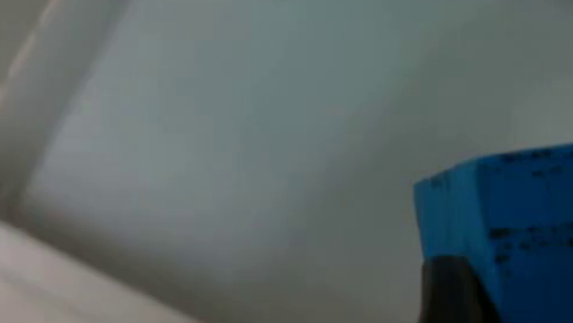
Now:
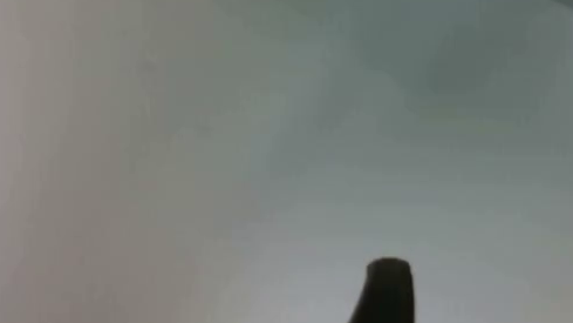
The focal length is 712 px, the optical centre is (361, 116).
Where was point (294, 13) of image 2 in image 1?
out of view
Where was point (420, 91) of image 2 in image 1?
out of view
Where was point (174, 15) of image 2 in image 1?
out of view
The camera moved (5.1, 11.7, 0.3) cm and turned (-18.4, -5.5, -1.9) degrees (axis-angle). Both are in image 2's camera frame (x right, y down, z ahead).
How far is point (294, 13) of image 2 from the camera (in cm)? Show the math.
In image 1: out of view, so can't triangulate
Depth ≈ 26.2 cm
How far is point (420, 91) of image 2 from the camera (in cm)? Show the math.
In image 1: out of view, so can't triangulate
Depth ≈ 25.6 cm
